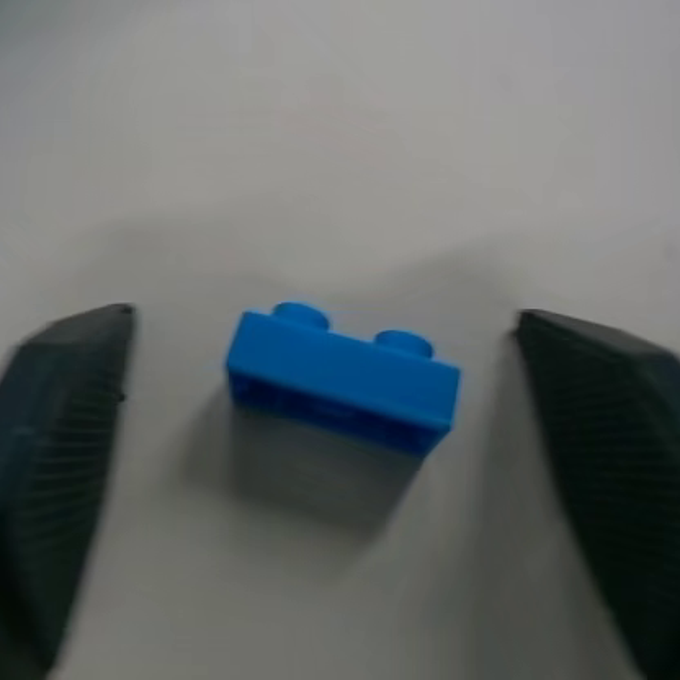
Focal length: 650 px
Measure the blue block at pixel (381, 389) for me, longest side.
=> 3.0 cm
